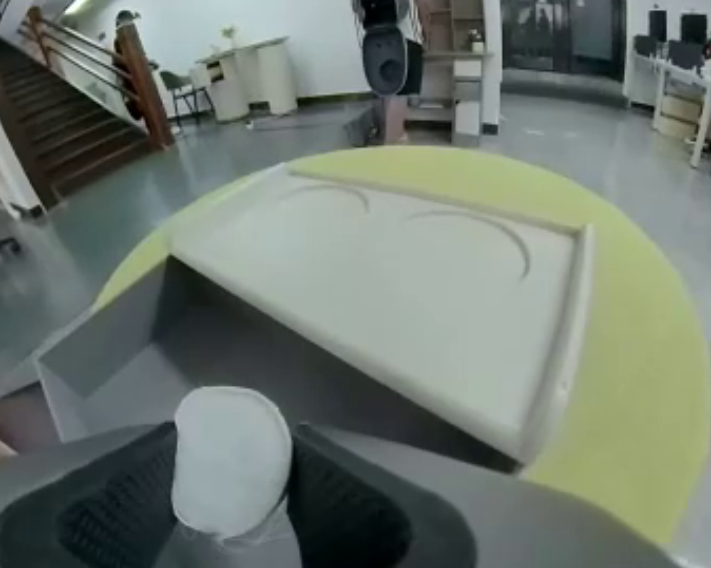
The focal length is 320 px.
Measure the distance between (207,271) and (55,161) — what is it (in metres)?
3.38

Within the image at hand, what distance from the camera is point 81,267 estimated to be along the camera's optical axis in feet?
3.60

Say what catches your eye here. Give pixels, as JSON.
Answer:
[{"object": "white cylinder", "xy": [233, 463]}]

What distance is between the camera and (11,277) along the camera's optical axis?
3.392 ft

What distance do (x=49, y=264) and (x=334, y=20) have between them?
3240mm

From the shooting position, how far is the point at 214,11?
2.75 meters

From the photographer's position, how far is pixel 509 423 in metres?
0.12

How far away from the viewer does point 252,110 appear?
3370 millimetres

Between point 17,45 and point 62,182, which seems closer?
point 62,182

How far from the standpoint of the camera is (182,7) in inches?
108.73

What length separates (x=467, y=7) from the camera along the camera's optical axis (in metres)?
2.12

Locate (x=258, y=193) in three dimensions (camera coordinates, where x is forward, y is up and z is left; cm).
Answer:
(25.0, 7.7, 7.8)

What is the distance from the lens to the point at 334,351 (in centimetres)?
14.4

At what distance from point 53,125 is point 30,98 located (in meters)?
0.76

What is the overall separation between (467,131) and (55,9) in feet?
19.12

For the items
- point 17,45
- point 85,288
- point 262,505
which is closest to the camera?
point 262,505

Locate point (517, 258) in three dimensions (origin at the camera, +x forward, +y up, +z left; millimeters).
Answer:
(180, 13, -90)

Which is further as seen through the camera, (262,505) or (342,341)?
(342,341)
